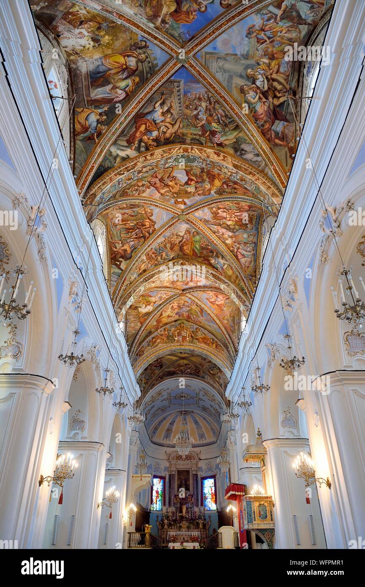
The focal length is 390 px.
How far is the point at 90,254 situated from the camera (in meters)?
11.0

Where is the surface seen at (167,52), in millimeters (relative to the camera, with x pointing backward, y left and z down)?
(-9469, 362, -5828)

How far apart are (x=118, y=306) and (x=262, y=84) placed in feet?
30.1

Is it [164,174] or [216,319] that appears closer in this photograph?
[164,174]

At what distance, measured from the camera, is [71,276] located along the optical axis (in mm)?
9594

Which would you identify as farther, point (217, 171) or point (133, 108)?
point (217, 171)

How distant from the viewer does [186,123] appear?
1119 cm

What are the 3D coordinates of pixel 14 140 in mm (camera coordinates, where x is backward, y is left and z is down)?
(-6570, 2806, -2565)

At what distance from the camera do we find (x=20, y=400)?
734 centimetres

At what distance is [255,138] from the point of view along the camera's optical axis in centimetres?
1055

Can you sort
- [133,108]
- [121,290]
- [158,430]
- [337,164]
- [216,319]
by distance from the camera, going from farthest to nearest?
[158,430]
[216,319]
[121,290]
[133,108]
[337,164]

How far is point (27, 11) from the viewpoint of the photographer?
250 inches

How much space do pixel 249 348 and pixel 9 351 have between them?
31.8 feet

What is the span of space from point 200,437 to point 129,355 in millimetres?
16864

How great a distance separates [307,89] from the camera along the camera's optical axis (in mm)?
8992

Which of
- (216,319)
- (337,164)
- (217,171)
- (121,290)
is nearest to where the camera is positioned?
(337,164)

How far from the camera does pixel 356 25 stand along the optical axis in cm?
604

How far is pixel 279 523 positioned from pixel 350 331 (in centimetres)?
646

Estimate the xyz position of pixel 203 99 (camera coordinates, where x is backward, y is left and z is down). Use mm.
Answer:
(-10555, -563, -5212)

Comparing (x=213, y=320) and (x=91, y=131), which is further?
(x=213, y=320)

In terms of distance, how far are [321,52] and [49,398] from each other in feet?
27.9

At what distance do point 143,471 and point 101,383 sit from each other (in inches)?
608

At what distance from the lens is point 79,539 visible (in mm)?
10680
